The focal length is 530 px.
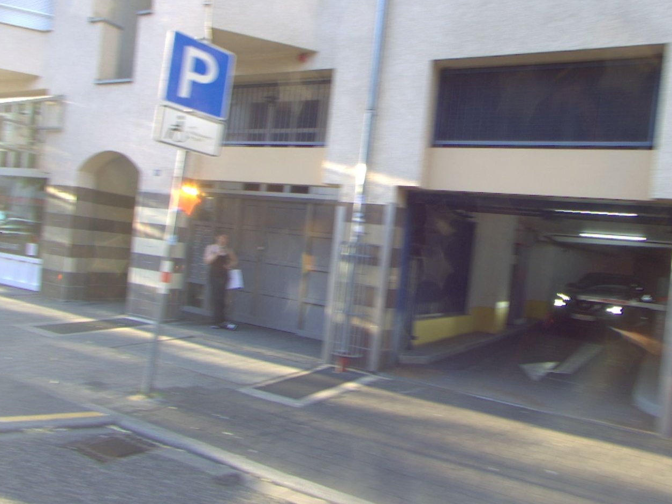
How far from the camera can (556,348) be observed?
10.1 metres

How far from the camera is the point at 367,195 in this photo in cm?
679

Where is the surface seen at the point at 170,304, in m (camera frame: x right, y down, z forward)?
(-2.66, 0.83, 8.97)

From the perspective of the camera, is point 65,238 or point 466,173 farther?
point 65,238

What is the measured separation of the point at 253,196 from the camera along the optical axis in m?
9.77

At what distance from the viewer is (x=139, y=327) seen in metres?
8.60

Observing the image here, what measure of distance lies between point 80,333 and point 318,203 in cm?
392

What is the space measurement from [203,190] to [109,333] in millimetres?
5479

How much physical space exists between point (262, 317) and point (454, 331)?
351cm

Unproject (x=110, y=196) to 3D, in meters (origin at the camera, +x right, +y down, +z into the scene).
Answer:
(-4.35, -1.04, 11.01)

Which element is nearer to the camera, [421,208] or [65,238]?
[421,208]

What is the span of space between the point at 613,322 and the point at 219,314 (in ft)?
28.7

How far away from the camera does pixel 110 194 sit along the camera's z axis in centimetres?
1106

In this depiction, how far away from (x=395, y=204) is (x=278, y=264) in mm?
3373

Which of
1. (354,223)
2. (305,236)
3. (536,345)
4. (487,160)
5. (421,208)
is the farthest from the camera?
(536,345)

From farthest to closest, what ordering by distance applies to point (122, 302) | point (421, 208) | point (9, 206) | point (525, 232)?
point (525, 232)
point (9, 206)
point (122, 302)
point (421, 208)

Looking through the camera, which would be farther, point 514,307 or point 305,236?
point 514,307

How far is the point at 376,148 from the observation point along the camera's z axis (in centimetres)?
675

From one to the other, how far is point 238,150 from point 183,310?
3690 mm

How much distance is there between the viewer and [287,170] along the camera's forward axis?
7755 mm

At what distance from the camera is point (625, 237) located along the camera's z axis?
39.9ft

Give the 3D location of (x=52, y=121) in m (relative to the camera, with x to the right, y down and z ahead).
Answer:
(-5.21, -2.33, 10.68)

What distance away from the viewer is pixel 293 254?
9252 mm
